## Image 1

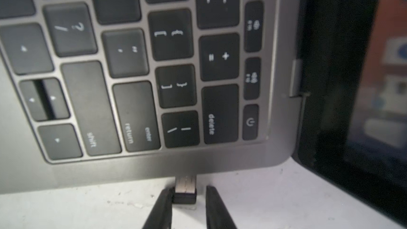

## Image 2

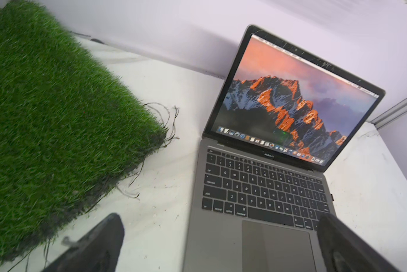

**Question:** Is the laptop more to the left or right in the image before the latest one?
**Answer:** left

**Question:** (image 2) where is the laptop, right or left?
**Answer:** right

